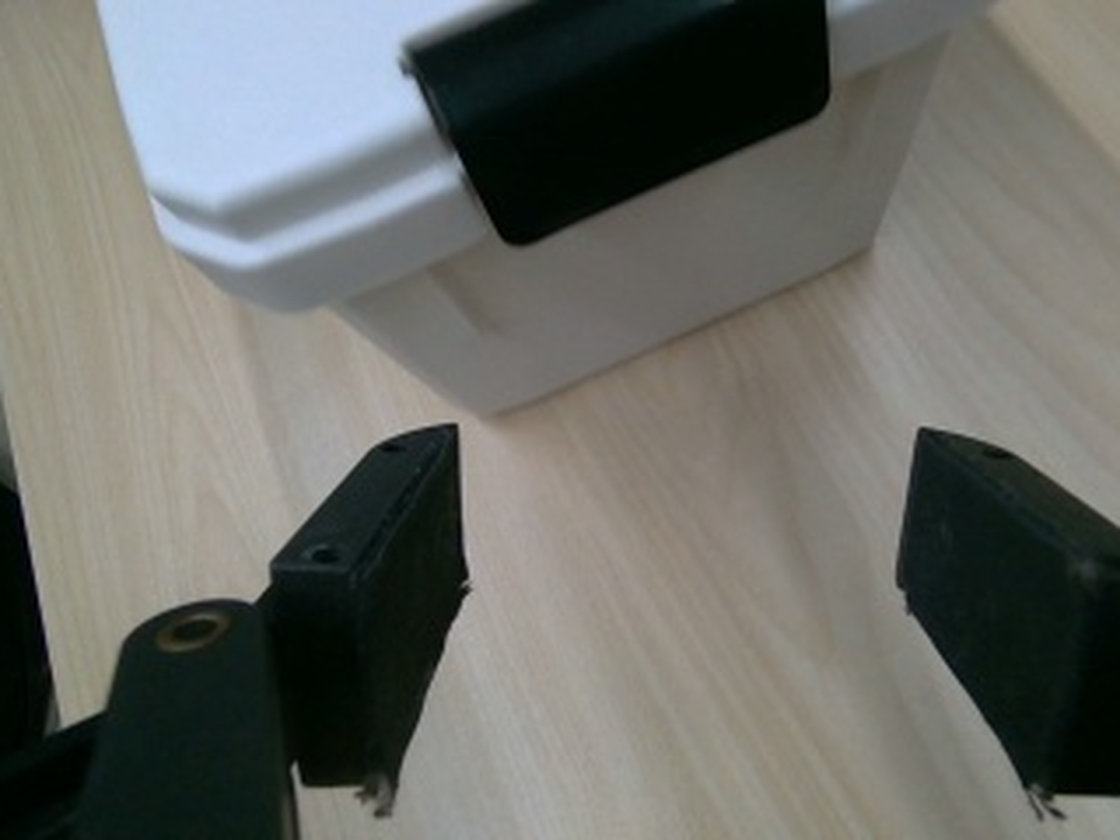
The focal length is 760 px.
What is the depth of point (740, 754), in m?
0.222
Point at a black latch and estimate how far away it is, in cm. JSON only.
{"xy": [596, 96], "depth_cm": 12.3}
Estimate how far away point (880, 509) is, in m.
0.236
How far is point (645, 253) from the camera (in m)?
0.194
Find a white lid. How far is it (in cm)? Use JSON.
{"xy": [295, 159], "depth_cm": 12.3}
